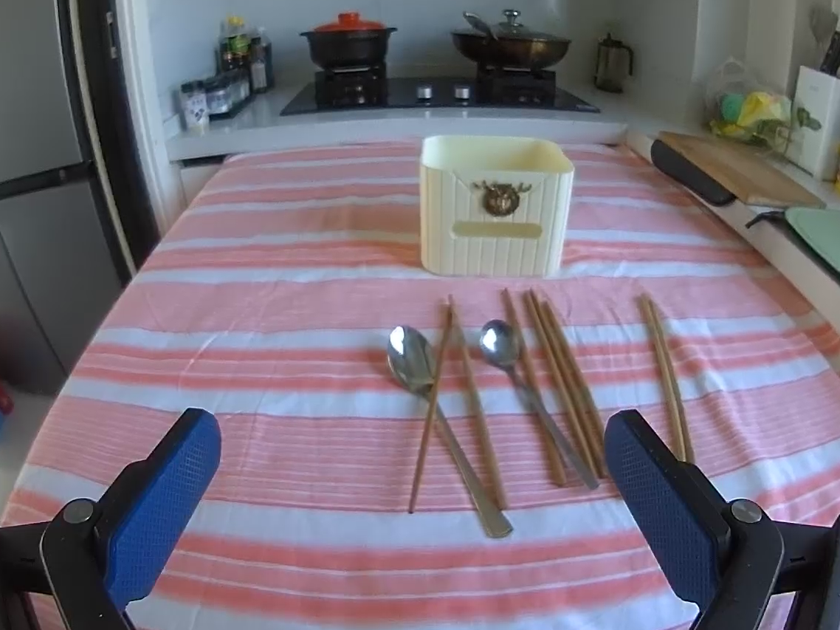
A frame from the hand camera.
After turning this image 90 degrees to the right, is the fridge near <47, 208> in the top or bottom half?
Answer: Top
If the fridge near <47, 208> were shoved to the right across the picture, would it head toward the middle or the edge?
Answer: The middle
